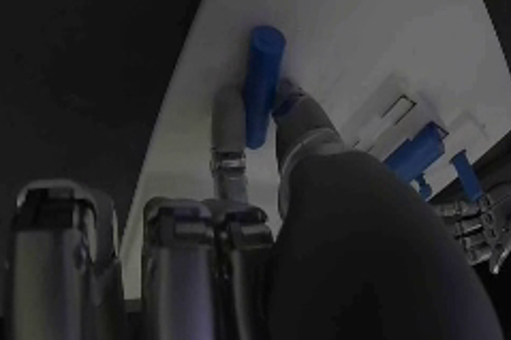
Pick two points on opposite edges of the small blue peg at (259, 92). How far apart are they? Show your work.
True span ≈ 5.3 cm
Endpoints: (252, 149), (269, 26)
Apparent span = √((269 - 252)² + (149 - 26)²) = 124 px
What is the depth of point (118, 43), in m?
0.096
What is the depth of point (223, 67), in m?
0.120
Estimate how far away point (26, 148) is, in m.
0.110
